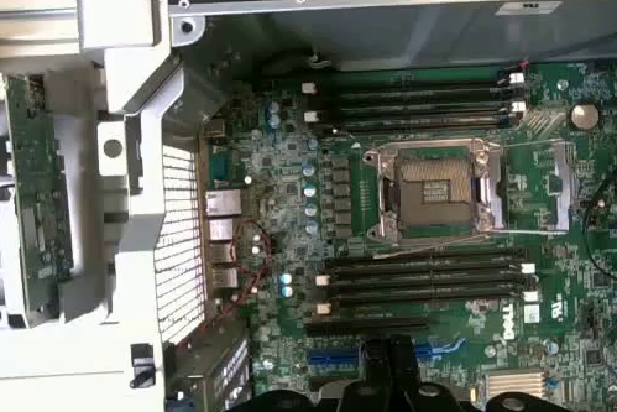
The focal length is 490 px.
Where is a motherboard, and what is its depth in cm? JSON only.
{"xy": [382, 202], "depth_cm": 35.3}
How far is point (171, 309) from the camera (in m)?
0.259
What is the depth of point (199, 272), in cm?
31.6
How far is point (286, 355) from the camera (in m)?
0.361
